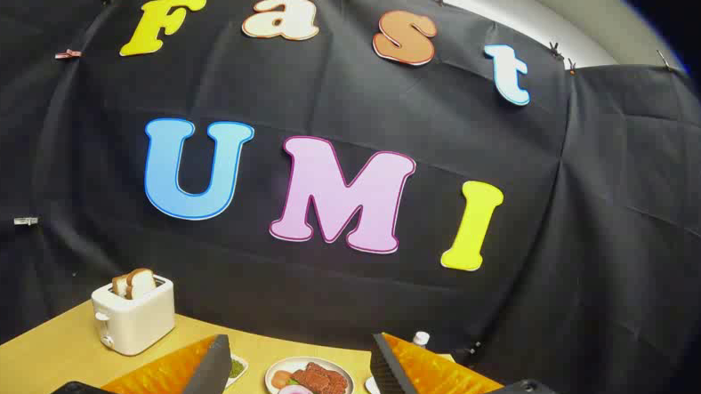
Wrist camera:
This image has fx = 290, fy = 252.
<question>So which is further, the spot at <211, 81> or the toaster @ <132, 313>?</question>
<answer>the spot at <211, 81></answer>
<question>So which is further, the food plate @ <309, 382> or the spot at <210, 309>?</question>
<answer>the spot at <210, 309></answer>
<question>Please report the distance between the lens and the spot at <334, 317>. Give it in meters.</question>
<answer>0.781 m</answer>
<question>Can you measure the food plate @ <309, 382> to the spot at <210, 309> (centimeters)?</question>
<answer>42.5 cm</answer>
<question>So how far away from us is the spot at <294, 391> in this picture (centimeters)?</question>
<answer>47.1 cm</answer>
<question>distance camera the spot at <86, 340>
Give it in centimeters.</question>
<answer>40.1 cm</answer>
